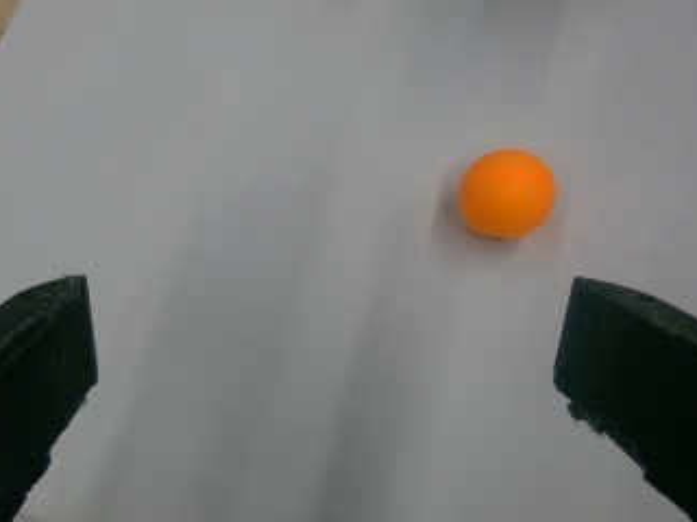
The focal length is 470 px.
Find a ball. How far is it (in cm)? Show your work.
Location: (506, 194)
Opposite edges: (506, 148), (506, 238)
Span in pixels = 238 − 148 = 90 px
Physical span ≈ 3.8 cm
Distance from the camera = focal length × physical span / span in pixels = 470 × 3.8 / 90 = 19.8 cm
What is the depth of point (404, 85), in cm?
26.8
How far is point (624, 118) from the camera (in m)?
0.229
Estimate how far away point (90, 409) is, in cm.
25.4
